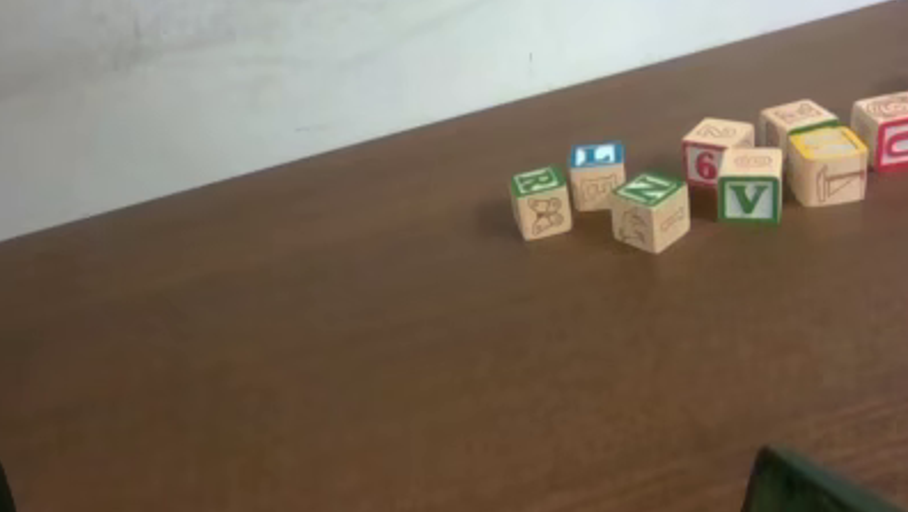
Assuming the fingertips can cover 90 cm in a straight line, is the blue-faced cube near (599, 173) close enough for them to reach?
Yes
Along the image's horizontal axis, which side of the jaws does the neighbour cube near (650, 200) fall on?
Right
